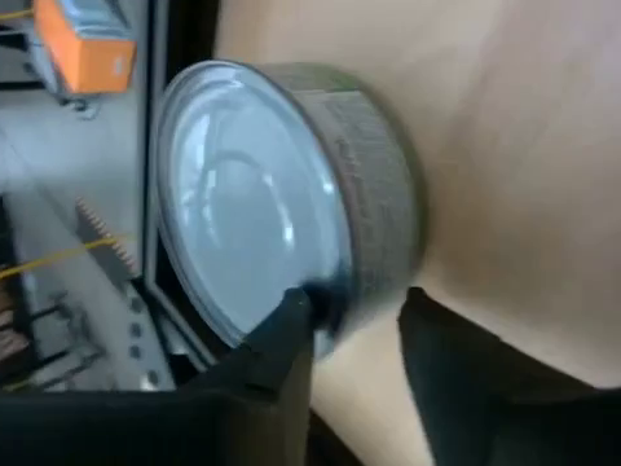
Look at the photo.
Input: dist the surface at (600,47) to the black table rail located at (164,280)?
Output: Approximately 19cm.
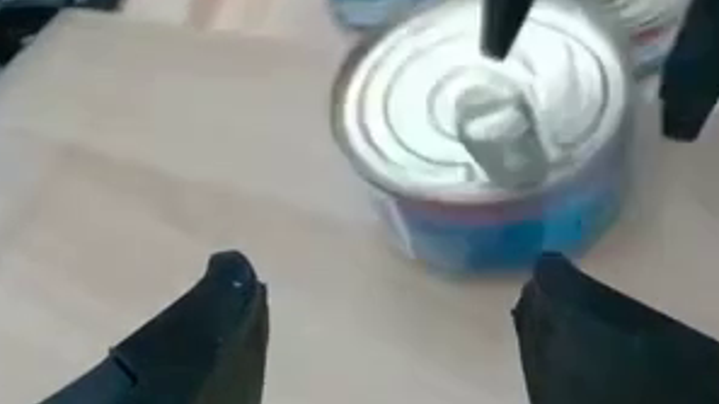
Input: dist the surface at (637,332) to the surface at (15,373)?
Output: Approximately 22cm.
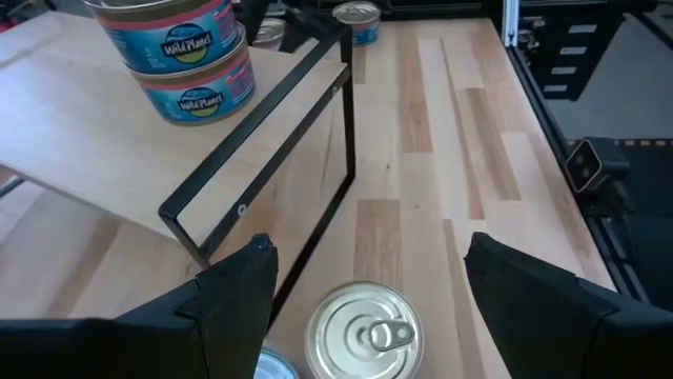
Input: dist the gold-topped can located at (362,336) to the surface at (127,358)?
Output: Approximately 23cm.
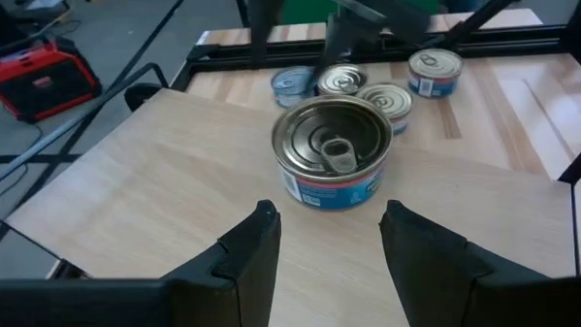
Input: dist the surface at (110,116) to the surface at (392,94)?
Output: Approximately 230cm.
